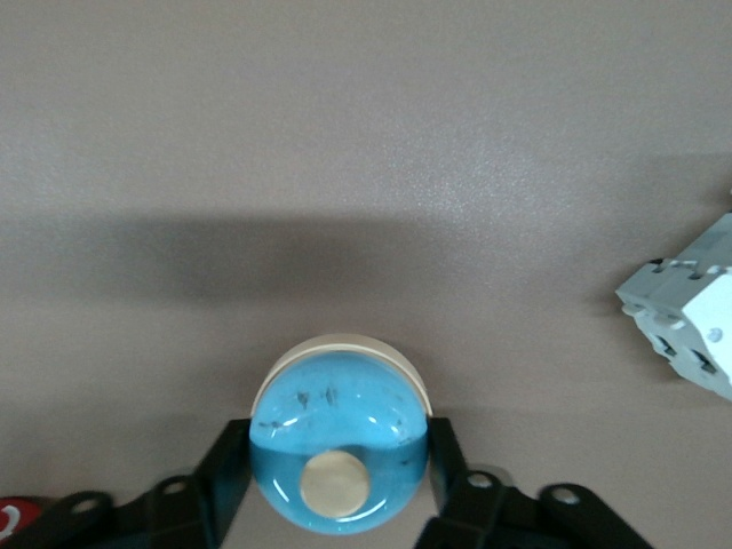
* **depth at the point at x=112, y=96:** 15 cm.
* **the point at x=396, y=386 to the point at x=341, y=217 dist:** 6 cm.
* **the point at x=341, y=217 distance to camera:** 15 cm.
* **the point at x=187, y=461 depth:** 16 cm.
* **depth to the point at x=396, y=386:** 14 cm.
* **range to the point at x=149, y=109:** 15 cm.
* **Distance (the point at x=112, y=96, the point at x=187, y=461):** 13 cm.
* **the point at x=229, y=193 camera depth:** 15 cm.
